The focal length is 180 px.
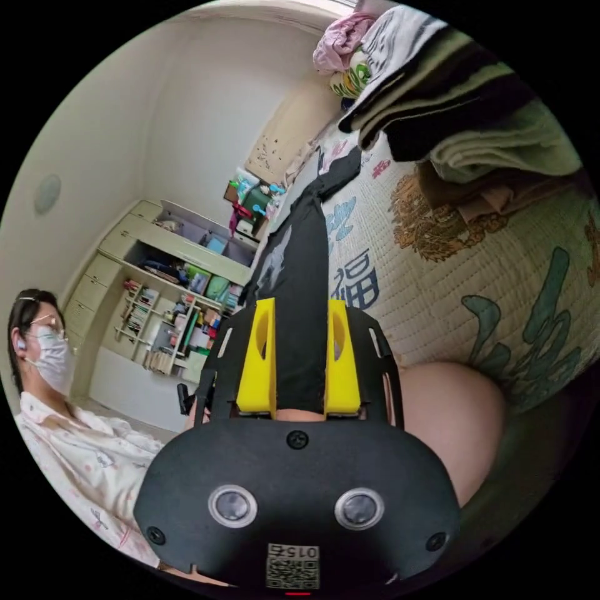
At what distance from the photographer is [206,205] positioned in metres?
3.034

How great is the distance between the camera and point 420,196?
19.8 centimetres

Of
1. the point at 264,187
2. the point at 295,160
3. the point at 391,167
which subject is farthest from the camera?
the point at 264,187

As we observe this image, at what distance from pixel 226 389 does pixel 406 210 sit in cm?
30.5

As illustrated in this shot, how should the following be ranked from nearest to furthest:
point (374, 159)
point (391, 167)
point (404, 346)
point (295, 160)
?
point (404, 346)
point (391, 167)
point (374, 159)
point (295, 160)

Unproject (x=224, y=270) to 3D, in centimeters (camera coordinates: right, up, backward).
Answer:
(-153.3, 68.7, -342.8)

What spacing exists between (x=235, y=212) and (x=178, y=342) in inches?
95.75

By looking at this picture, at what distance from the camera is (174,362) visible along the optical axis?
2406 mm

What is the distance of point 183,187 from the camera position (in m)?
2.621

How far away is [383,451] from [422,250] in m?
0.220

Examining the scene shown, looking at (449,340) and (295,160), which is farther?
(295,160)

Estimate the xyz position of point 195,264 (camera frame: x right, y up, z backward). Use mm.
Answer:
(-2044, 796, -3110)

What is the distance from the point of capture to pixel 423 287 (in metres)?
0.169

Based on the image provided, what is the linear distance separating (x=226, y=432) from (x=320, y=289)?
0.321 m

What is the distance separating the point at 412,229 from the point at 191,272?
12.413 feet

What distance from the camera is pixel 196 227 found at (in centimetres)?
348.8

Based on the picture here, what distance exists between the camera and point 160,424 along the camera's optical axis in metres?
2.232

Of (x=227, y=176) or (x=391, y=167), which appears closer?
(x=391, y=167)

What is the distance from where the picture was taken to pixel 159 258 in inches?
111.82

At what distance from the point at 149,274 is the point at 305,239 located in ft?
11.320

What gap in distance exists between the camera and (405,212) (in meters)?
0.218

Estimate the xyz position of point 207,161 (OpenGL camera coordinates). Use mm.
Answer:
(-1582, 2492, -2243)

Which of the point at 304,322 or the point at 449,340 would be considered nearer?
the point at 449,340
